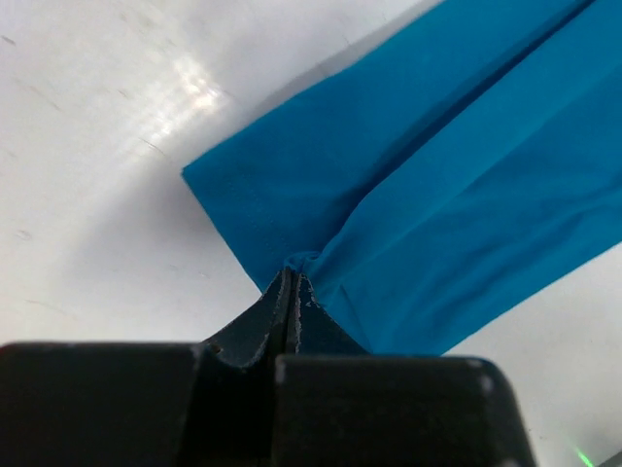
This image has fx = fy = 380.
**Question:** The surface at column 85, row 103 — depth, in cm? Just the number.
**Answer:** 15.4

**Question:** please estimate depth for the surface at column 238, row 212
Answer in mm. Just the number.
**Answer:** 176

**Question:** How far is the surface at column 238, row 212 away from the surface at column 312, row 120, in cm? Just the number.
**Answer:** 5.3

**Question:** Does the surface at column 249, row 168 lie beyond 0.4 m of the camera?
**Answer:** No

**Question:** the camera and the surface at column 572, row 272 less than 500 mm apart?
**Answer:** Yes

